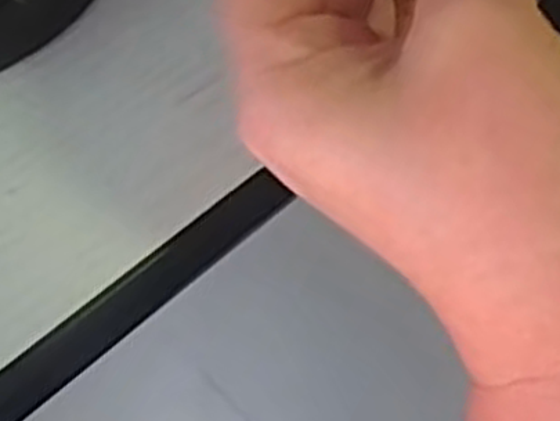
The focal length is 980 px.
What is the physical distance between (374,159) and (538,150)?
29 mm

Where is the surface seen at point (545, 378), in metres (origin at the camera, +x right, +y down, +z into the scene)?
(0.047, 0.029, 0.172)

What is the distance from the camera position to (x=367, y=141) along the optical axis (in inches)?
6.93

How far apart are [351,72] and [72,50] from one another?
9.9 cm

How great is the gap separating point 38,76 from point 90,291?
6.3 centimetres

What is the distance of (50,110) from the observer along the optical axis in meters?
0.245

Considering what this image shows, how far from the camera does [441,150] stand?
16.8cm

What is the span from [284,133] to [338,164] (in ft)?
0.041

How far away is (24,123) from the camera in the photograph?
0.794ft

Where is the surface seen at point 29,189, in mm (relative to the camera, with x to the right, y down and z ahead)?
(-58, -6, 234)

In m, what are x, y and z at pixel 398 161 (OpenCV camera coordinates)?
(0.021, -0.009, 0.173)

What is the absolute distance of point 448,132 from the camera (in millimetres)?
167

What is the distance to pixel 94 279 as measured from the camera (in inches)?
8.70

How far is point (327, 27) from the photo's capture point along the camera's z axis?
0.630ft

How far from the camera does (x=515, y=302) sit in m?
0.171

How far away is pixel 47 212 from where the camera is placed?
23.0cm
